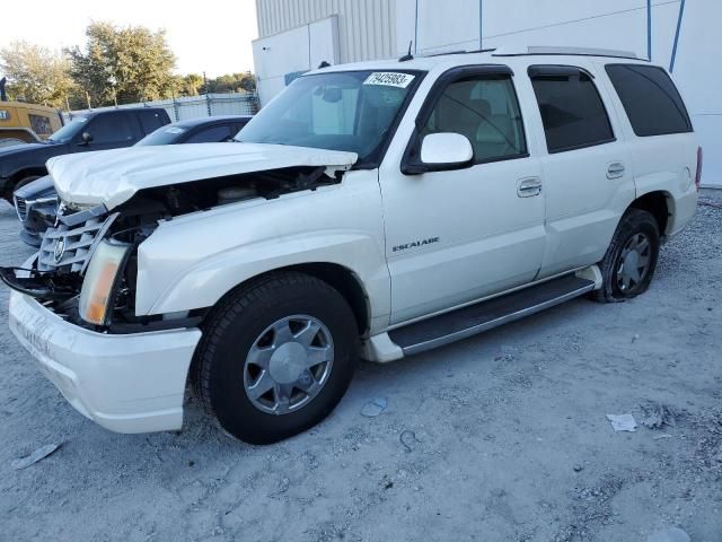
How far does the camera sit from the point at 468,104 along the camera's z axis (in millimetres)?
3449

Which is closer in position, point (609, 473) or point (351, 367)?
point (609, 473)

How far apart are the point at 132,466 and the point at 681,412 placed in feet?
9.35

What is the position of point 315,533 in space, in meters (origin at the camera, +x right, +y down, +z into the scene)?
(-0.19, 1.07, 2.36)

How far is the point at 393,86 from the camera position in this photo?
131 inches

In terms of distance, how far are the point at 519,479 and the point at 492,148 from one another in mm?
1897

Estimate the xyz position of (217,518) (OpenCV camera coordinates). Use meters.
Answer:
(-0.61, 1.06, 2.46)

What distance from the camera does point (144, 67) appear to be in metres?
38.9

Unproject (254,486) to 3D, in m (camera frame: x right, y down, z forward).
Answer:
(-0.49, 0.99, 2.65)

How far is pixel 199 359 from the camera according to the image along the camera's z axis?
263 cm

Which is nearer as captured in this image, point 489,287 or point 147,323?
point 147,323

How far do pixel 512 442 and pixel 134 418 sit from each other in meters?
1.79

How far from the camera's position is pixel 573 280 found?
4.32 meters

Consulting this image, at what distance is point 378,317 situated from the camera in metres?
3.14

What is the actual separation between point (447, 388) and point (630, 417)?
99cm

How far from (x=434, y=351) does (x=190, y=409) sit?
1.63 metres

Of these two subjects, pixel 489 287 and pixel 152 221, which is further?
pixel 489 287

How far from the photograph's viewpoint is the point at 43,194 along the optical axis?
6746 millimetres

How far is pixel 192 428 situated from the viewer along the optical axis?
315cm

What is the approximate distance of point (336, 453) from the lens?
286cm

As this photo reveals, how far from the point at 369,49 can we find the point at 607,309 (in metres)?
11.8

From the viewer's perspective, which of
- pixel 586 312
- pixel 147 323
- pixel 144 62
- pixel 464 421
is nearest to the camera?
pixel 147 323

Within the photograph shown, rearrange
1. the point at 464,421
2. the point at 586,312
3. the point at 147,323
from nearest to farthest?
the point at 147,323
the point at 464,421
the point at 586,312
